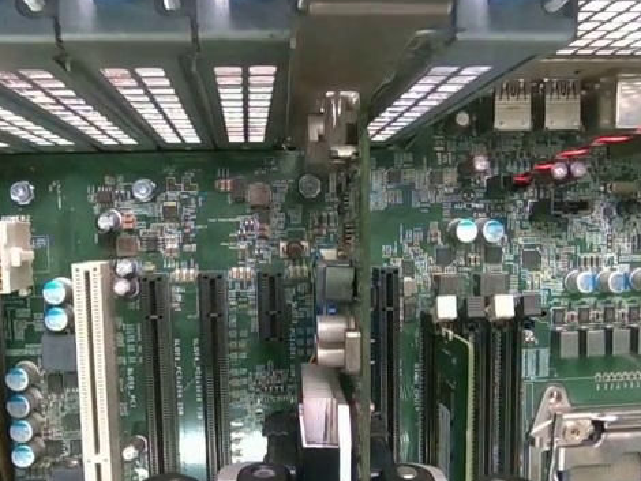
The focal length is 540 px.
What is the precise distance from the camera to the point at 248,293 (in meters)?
0.193

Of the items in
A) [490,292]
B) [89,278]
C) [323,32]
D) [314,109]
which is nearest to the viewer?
[323,32]

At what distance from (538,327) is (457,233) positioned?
51 mm

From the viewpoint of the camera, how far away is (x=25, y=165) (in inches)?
7.19

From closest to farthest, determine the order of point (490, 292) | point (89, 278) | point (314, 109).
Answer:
1. point (314, 109)
2. point (89, 278)
3. point (490, 292)

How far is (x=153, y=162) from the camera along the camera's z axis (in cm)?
18.8

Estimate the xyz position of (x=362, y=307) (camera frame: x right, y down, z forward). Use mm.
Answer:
(9, 15, 123)

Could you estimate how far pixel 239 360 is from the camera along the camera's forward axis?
19.2 cm

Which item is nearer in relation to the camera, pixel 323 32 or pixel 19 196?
pixel 323 32

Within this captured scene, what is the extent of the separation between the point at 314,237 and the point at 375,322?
38mm

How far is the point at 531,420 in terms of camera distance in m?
0.208

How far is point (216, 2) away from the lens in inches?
3.26

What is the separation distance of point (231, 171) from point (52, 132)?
0.061m

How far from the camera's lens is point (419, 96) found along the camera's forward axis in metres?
0.126

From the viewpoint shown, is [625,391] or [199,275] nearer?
[199,275]

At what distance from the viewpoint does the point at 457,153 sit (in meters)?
0.202

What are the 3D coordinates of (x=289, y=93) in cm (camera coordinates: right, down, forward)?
(-0.7, -3.2, 11.8)

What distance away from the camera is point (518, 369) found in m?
0.202

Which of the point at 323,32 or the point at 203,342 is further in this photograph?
the point at 203,342

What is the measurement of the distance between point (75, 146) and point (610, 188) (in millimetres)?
192

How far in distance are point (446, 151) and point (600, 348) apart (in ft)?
0.306

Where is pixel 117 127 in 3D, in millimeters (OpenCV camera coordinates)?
(-56, -31, 146)

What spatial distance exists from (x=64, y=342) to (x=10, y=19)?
0.128 meters
